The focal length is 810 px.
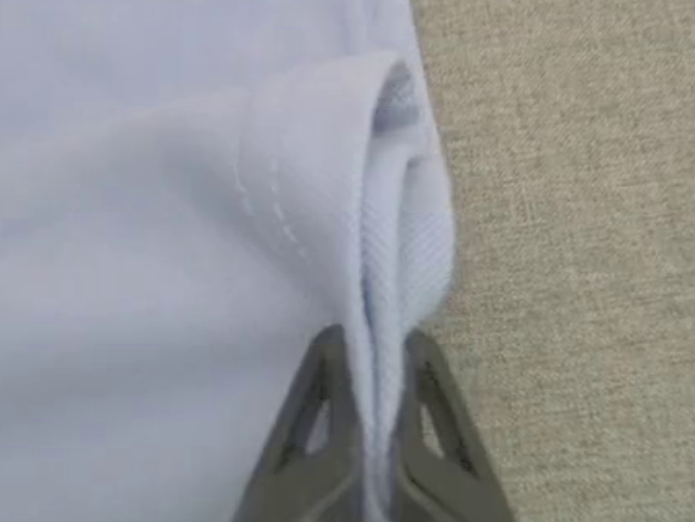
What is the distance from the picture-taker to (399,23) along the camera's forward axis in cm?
18.1

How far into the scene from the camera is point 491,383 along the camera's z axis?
15.5cm

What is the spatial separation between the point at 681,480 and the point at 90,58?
15.9cm

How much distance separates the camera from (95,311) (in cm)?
14.4

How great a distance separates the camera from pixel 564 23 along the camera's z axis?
0.588 feet

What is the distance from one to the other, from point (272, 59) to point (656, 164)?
87mm

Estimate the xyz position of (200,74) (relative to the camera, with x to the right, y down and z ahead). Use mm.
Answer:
(-34, -43, 188)

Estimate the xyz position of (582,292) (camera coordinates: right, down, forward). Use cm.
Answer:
(4.7, 0.6, 15.9)

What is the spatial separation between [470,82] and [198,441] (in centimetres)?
9.5

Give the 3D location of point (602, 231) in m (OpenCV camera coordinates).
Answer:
(0.052, -0.006, 0.162)

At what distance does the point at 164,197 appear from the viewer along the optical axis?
0.470 feet

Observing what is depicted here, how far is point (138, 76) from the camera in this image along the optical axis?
7.52 inches

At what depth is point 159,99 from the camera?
187 mm

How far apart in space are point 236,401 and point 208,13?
101 mm

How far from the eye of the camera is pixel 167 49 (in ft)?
0.63

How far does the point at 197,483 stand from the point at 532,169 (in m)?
0.09

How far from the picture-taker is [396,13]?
7.18 inches

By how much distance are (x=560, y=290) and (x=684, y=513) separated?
0.151 ft
